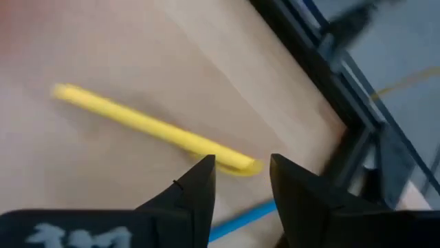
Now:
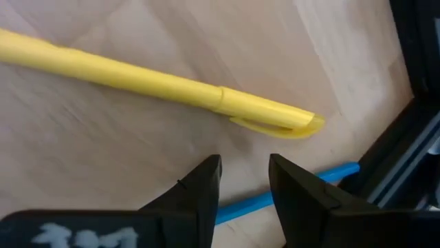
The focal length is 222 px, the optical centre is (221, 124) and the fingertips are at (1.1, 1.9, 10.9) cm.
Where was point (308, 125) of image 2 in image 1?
[248, 167]
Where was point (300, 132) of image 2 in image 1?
[245, 172]
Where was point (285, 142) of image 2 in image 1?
[236, 179]
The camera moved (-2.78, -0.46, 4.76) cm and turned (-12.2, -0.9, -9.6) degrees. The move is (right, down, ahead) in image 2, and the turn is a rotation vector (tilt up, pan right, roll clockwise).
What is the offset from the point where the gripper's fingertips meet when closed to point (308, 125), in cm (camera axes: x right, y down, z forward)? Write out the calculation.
In image 1: (248, 167)
Lens distortion: small
Corrected for the turn = (248, 167) rotated by (12.2, 0.9, 9.6) degrees = (247, 124)
Parallax in x = 247 - 308 = -61 px
Pixels from centre = 247 - 221 = 26 px
Depth = (focal length × move right - pixels from centre × move ahead) / parallax = (222 × (-2.78) - 26 × 4.76) / (-61) = (-617.16 - 123.76) / (-61) = -740.92 / (-61) = 12.1 cm
Right of the camera = (x - centre x) × depth / focal length = (308 - 221) × 12.1 / 222 = 4.7 cm
Down from the camera = (y - centre y) × depth / focal length = (125 - 124) × 12.1 / 222 = 0.1 cm
Offset = (right, down, depth) - fingertips = (4.7, 0.1, 12.1) - (1.1, 1.9, 10.9) = (3.6, -1.8, 1.2) cm
Between the fingers? no
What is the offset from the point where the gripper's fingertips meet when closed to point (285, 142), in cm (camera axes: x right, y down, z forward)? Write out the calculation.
In image 1: (236, 179)
Lens distortion: small
Corrected for the turn = (236, 179) rotated by (12.2, 0.9, 9.6) degrees = (234, 133)
Parallax in x = 234 - 285 = -51 px
Pixels from centre = 234 - 221 = 13 px
Depth = (focal length × move right - pixels from centre × move ahead) / parallax = (222 × (-2.78) - 13 × 4.76) / (-51) = (-617.16 - 61.88) / (-51) = -679.04 / (-51) = 13.3 cm
Right of the camera = (x - centre x) × depth / focal length = (285 - 221) × 13.3 / 222 = 3.8 cm
Down from the camera = (y - centre y) × depth / focal length = (142 - 124) × 13.3 / 222 = 1.1 cm
Offset = (right, down, depth) - fingertips = (3.8, 1.1, 13.3) - (1.1, 1.9, 10.9) = (2.7, -0.8, 2.4) cm
Between the fingers? no
